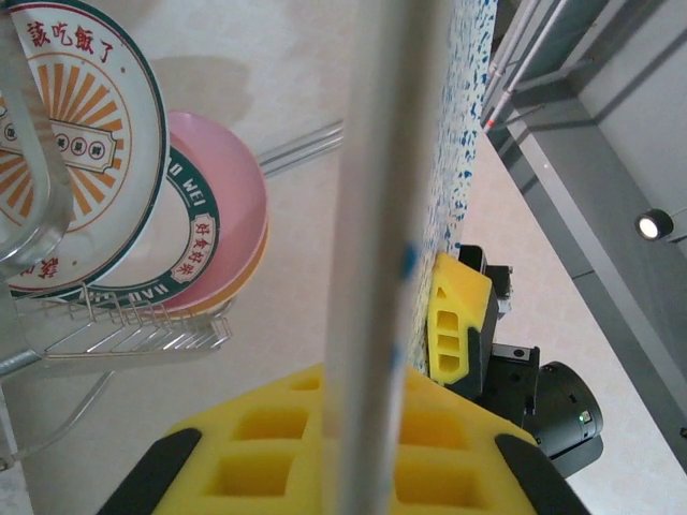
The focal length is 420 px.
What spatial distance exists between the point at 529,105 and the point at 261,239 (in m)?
3.322

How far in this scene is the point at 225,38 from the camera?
0.479 m

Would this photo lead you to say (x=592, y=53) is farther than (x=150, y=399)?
Yes

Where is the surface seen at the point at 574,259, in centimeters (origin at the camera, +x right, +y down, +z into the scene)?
(186.3, 2.8, 334.4)

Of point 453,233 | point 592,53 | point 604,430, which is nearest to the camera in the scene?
point 453,233

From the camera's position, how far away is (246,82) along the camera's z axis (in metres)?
0.564

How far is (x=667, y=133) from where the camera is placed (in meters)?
2.629

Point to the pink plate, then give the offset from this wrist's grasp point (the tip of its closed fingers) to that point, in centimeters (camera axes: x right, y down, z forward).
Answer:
(231, 177), offset (-11.0, -10.6, 31.7)

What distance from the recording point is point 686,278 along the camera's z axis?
282.2 centimetres

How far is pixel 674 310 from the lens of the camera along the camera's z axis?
9.091ft

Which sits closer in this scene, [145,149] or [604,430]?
[145,149]

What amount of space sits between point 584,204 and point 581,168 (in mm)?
272

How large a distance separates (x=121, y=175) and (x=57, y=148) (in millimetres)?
35

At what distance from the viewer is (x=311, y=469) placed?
56 mm

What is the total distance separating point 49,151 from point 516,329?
2.292 ft

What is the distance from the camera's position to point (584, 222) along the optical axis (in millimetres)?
2945

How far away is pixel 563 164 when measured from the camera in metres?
3.028

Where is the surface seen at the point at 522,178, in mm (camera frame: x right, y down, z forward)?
(1530, -655, 3558)
